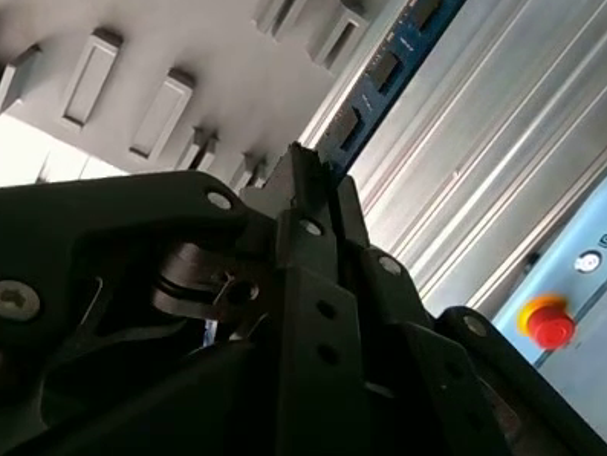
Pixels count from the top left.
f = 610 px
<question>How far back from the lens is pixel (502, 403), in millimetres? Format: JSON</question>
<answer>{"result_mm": 111}</answer>
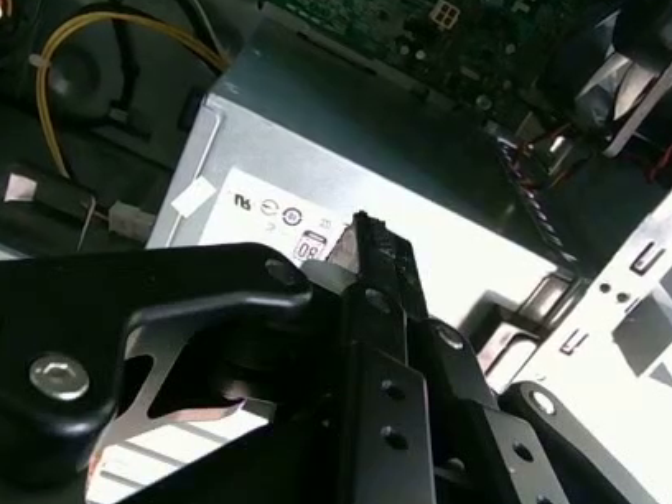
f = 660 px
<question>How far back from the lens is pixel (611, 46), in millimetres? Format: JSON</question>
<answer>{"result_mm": 256}</answer>
